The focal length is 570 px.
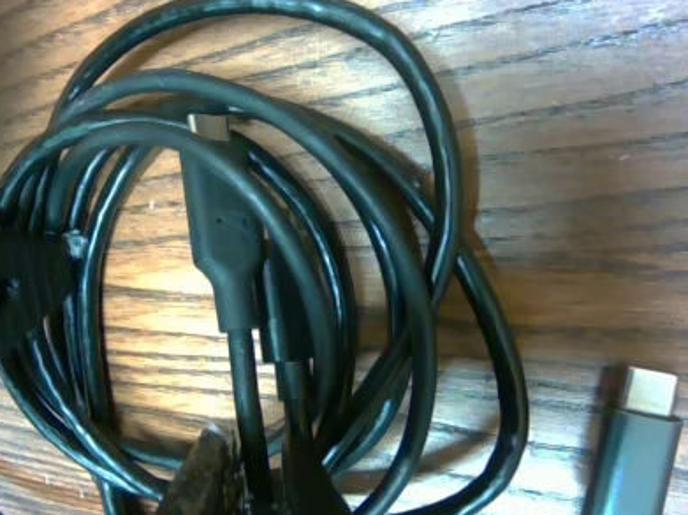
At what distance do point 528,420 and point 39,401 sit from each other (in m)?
0.108

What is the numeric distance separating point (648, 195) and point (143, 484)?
118 millimetres

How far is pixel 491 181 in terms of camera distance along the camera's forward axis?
0.104 m

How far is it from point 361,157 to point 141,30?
0.170 feet

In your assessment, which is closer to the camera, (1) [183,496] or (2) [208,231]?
(1) [183,496]

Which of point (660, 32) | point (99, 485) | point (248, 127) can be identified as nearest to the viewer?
point (660, 32)

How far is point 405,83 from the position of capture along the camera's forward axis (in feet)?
0.336

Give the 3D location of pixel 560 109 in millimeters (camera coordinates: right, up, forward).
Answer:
(35, 24, 99)

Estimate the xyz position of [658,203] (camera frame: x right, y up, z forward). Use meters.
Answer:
(0.050, 0.009, 0.098)

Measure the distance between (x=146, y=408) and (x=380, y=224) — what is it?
0.082m

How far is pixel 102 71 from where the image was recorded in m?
0.114

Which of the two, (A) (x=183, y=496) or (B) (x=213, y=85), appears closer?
(A) (x=183, y=496)

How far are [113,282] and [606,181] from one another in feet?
0.349

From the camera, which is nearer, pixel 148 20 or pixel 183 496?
pixel 183 496

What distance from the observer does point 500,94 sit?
0.101m

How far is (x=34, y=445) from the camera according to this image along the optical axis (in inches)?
6.10

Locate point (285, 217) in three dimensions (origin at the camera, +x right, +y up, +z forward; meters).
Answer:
(-0.010, 0.007, 0.094)

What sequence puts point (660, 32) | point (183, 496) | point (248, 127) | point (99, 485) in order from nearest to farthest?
point (183, 496), point (660, 32), point (248, 127), point (99, 485)

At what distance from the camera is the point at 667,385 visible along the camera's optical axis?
10.2 centimetres

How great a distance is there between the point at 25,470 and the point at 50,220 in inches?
3.34

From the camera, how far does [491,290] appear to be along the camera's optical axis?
0.346ft

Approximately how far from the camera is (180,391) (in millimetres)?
134

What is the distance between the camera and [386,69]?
105 mm
